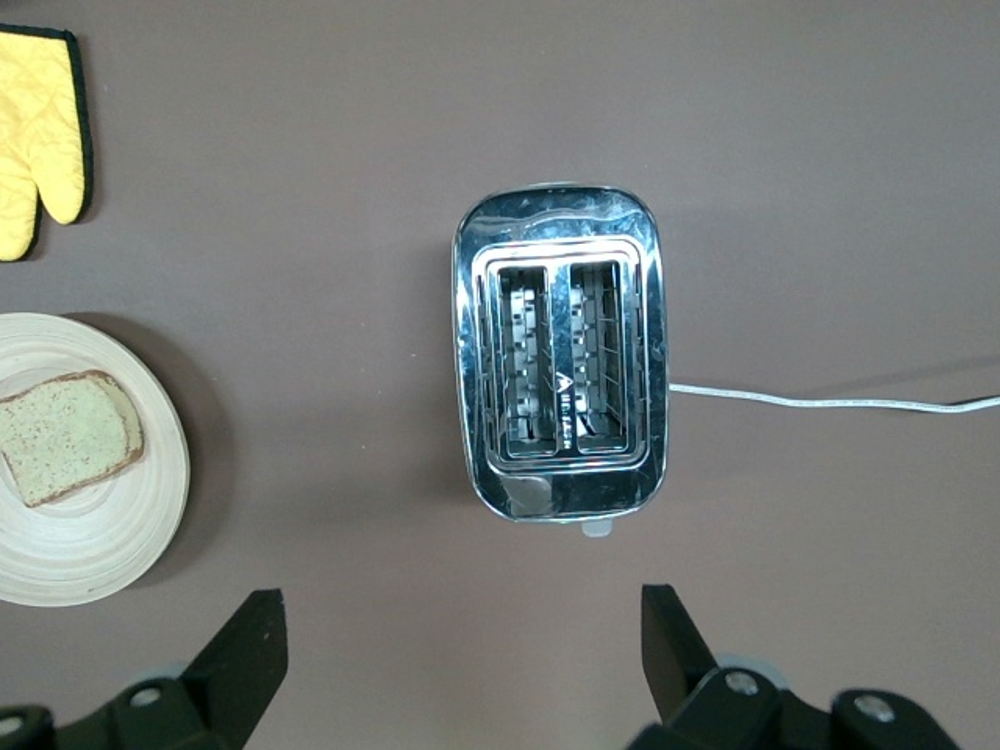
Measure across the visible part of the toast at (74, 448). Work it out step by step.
Physical size ≈ 11.3 cm
Endpoints: (46, 382), (90, 485)
Apparent size = √((90 − 46)² + (485 − 382)²) = 112 px
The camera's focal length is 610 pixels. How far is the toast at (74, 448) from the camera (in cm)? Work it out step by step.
Depth = focal length × physical size ÷ apparent size = 610 × 11.3 ÷ 112 = 61.5 cm
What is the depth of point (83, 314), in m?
0.628
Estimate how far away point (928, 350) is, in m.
0.612
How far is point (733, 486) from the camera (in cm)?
63.3
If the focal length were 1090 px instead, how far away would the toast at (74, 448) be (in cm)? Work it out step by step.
Depth = focal length × physical size ÷ apparent size = 1090 × 11.3 ÷ 112 = 110.0 cm
